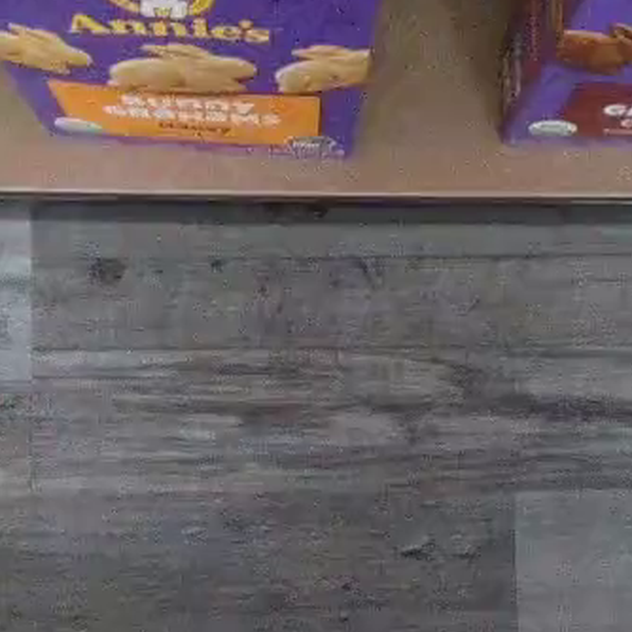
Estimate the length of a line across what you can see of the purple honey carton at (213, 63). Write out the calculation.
True span ~ 13.4 cm
Edges: (6, 63), (369, 63)
Span in pixels = 369 - 6 = 363 px
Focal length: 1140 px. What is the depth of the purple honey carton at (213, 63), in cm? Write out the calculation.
Depth = focal length * true span / span in pixels = 1140 * 13.4 / 363 = 42.1 cm
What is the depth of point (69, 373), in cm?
58.8
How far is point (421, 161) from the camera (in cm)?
53.1
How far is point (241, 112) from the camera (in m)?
0.463
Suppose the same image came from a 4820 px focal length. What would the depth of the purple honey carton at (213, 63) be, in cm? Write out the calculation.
Depth = focal length * true span / span in pixels = 4820 * 13.4 / 363 = 177.9 cm
